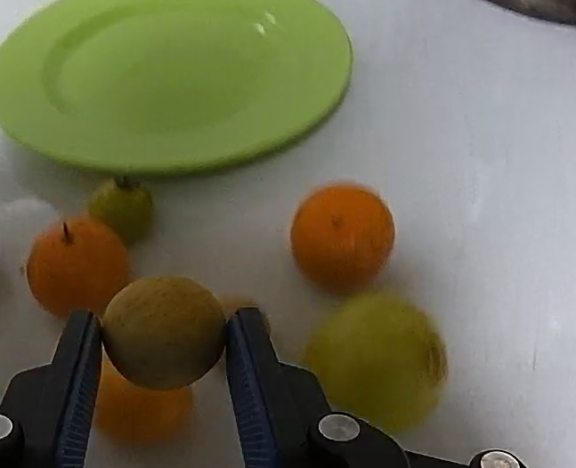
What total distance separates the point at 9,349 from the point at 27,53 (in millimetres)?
201

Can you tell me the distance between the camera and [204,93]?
0.982 feet

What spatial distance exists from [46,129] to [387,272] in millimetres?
182

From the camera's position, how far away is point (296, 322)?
0.709ft

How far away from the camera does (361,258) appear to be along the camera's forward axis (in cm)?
20.5

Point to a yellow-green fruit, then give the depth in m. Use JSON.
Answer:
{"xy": [378, 360], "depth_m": 0.161}

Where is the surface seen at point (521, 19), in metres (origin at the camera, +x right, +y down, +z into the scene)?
(0.198, -0.164, 0.393)

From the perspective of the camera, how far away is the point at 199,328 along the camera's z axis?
116 mm

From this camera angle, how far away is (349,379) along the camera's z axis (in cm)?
16.3

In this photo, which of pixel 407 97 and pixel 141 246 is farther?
pixel 407 97

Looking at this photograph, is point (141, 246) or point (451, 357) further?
point (141, 246)

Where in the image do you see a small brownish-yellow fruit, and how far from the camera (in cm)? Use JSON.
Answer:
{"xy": [164, 331], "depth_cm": 11.3}

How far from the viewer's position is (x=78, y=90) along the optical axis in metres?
0.30

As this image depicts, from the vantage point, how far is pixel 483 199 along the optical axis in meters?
0.26

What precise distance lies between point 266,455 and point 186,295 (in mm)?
47

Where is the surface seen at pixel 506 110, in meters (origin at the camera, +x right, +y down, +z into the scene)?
(0.137, -0.070, 0.314)

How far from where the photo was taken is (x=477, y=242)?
248 millimetres

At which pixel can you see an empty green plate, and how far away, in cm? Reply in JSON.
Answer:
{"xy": [169, 71], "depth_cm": 31.2}

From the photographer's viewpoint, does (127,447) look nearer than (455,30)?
Yes

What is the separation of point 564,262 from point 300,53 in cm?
19.0
